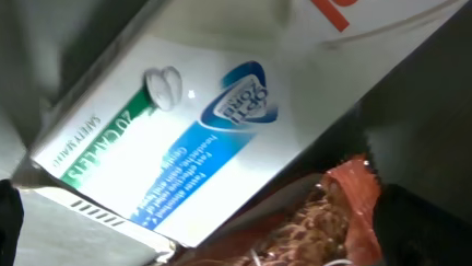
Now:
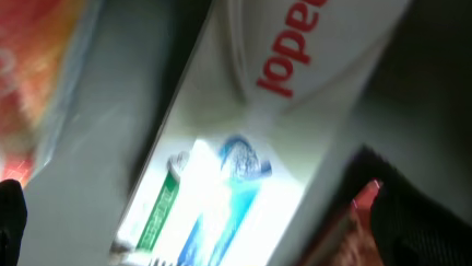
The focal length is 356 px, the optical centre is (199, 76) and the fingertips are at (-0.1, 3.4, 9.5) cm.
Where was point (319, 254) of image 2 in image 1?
[254, 214]
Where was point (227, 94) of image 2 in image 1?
[267, 1]
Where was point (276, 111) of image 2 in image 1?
[318, 44]
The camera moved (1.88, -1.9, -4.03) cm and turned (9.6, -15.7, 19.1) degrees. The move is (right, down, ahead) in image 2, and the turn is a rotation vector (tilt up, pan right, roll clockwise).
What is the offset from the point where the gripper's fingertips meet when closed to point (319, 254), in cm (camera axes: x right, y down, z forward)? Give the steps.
Same point in image 1: (254, 214)
Lens distortion: small
Without the rotation = (254, 214) rotated by (-9.6, 15.7, -19.1) degrees = (433, 258)
Shift in x = 433 − 319 = 114 px
Pixels from centre = 433 − 199 = 234 px
Depth = (focal length × move right − pixels from centre × move ahead) / shift = (356 × 1.88 − 234 × (-4.03)) / 114 = (669.28 − (-943.02)) / 114 = 1612.3 / 114 = 14.1 cm
Right of the camera = (x − centre x) × depth / focal length = (319 − 199) × 14.1 / 356 = 4.8 cm
Down from the camera = (y − centre y) × depth / focal length = (254 − 76) × 14.1 / 356 = 7.0 cm
Offset = (right, down, depth) − fingertips = (4.8, 7.0, 14.1) − (-0.1, 3.4, 9.5) = (4.9, 3.6, 4.6) cm
If I closed now, would that point be between the fingertips? no
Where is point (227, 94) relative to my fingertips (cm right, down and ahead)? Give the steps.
Same point in image 1: (267, 1)
Lens distortion: small
Without the rotation = (267, 1) rotated by (-9.6, 15.7, -19.1) degrees = (350, 21)
Shift in x = 350 − 227 = 123 px
Pixels from centre = 350 − 199 = 151 px
Depth = (focal length × move right − pixels from centre × move ahead) / shift = (356 × 1.88 − 151 × (-4.03)) / 123 = (669.28 − (-608.53)) / 123 = 1277.81 / 123 = 10.4 cm
Right of the camera = (x − centre x) × depth / focal length = (227 − 199) × 10.4 / 356 = 0.8 cm
Down from the camera = (y − centre y) × depth / focal length = (94 − 76) × 10.4 / 356 = 0.5 cm
Offset = (right, down, depth) − fingertips = (0.8, 0.5, 10.4) − (-0.1, 3.4, 9.5) = (0.9, -2.9, 0.9) cm
If I closed now, would that point be between the fingertips? no
